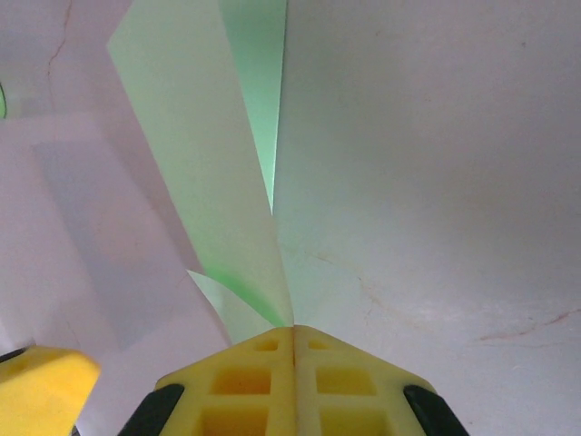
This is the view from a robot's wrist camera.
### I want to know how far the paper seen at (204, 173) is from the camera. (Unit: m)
0.172 meters

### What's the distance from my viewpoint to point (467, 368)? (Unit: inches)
4.9 inches

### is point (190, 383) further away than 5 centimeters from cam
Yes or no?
yes

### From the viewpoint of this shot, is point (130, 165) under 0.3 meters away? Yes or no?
yes

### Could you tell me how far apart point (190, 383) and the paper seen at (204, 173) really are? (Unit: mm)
122 millimeters

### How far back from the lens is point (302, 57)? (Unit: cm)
12.3 centimeters

